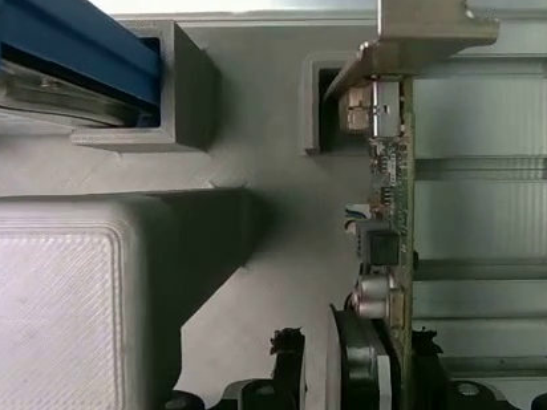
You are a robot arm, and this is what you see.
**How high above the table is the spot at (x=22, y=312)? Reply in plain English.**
Its height is 141 millimeters.

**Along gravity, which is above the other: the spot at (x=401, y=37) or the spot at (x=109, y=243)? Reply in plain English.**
It's the spot at (x=109, y=243).

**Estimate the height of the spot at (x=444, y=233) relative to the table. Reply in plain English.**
It's 0 millimeters up.

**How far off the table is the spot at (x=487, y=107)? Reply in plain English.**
It's 0 millimeters up.

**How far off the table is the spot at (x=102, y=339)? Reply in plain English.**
Its height is 141 millimeters.

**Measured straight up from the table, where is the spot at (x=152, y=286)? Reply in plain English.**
It's 137 millimeters up.

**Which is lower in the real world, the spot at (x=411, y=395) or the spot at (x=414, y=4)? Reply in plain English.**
It's the spot at (x=411, y=395).

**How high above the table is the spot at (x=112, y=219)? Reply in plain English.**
It's 140 millimeters up.

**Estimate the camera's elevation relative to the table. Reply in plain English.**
It's 201 millimeters up.

